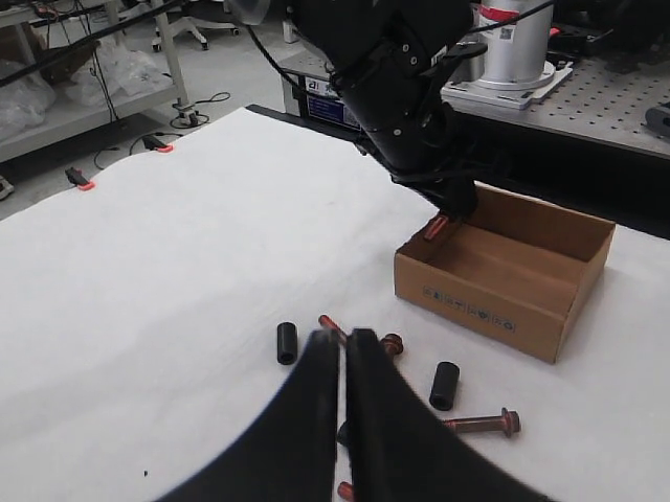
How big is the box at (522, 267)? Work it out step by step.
True size ≈ 15.8 cm
Edges: (426, 226), (589, 296)
Size in the image = √((589 − 426)² + (296 − 226)²) = 177 px
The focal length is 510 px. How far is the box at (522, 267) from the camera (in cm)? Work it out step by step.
Depth = focal length × true size ÷ size in the image = 510 × 15.8 ÷ 177 = 45.5 cm
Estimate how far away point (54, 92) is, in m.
2.69
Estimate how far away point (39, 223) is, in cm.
65.4
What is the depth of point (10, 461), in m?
0.38
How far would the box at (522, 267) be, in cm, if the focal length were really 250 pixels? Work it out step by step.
Depth = focal length × true size ÷ size in the image = 250 × 15.8 ÷ 177 = 22.3 cm
